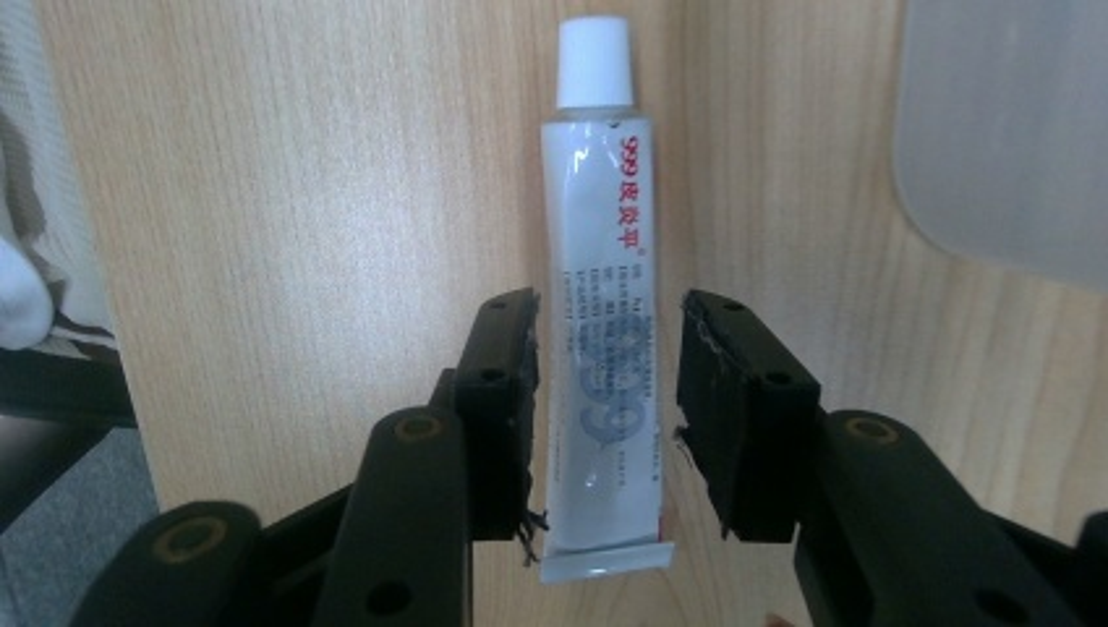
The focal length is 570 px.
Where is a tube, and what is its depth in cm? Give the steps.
Position in the image: (602, 286)
Edge pixels: (550, 299), (654, 299)
Span in pixels = 654 - 550 = 104 px
Physical span ≈ 2.2 cm
Distance = focal length × physical span / span in pixels = 570 × 2.2 / 104 = 12.1 cm
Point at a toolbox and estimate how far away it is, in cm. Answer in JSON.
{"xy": [1004, 129], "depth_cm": 12.5}
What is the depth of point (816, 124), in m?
0.125
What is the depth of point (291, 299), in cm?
13.4
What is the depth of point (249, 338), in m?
0.136
